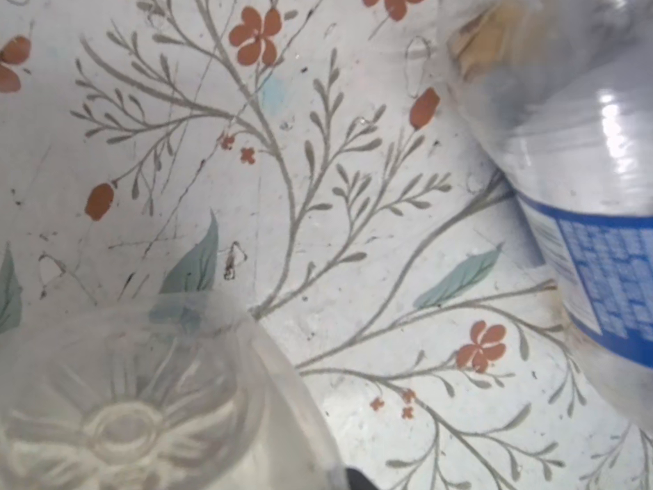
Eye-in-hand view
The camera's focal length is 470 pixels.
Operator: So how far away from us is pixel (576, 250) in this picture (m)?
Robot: approx. 0.123 m
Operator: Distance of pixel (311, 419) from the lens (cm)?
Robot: approx. 13.1 cm
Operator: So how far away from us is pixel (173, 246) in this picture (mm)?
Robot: approx. 107 mm
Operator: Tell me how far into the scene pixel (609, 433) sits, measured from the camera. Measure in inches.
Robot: approx. 7.3 in
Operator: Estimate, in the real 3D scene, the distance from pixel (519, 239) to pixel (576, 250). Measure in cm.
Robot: approx. 3.0 cm
